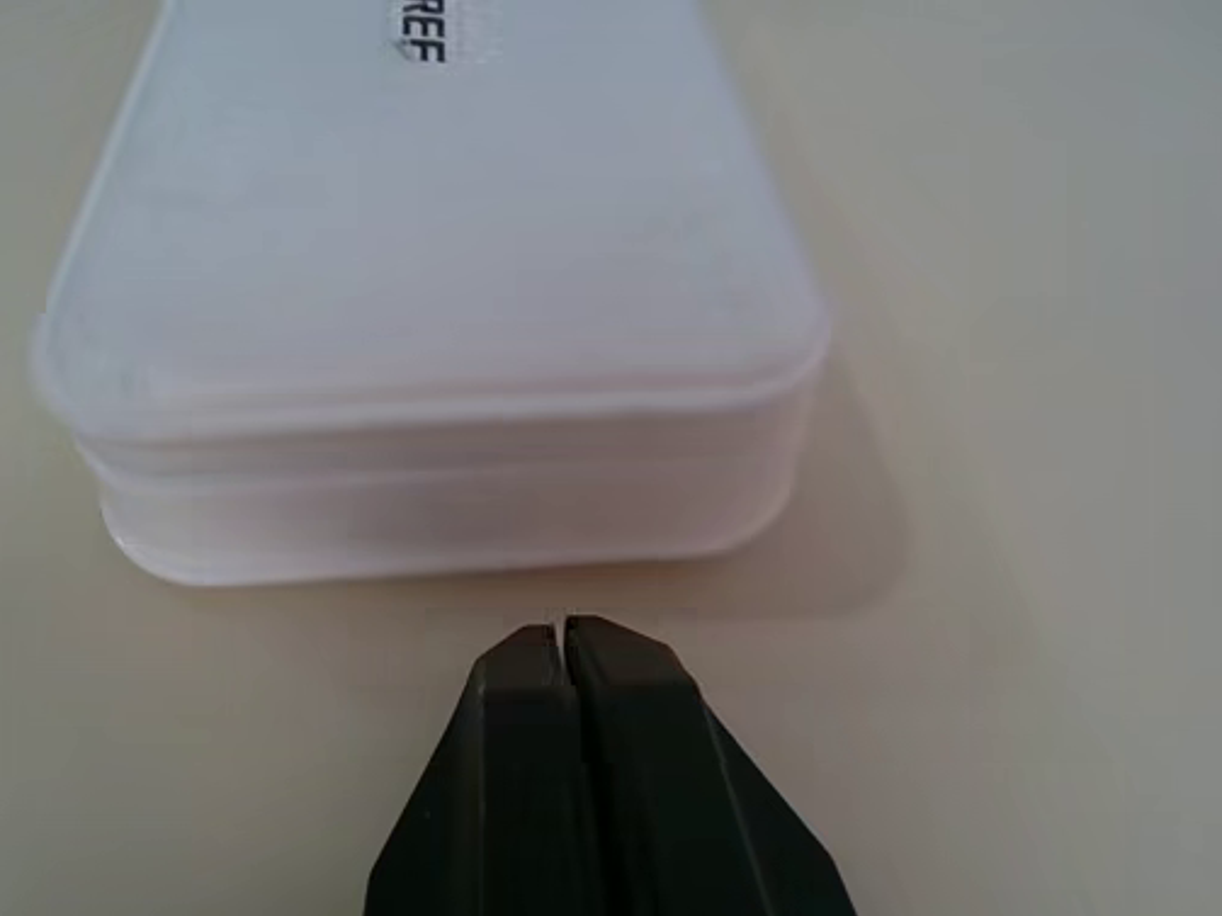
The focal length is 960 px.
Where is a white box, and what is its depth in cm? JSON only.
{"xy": [521, 375], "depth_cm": 8.8}
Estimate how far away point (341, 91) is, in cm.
11.8
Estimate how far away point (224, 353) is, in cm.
9.1
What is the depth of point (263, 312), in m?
0.094
